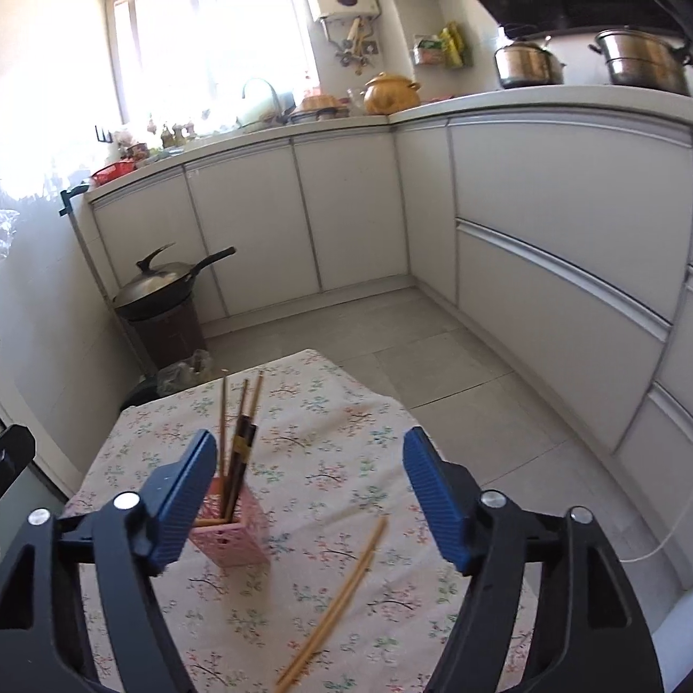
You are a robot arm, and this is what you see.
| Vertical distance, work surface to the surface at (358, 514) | 0.0 cm |
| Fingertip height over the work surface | 27.7 cm |
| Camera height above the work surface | 37.9 cm |
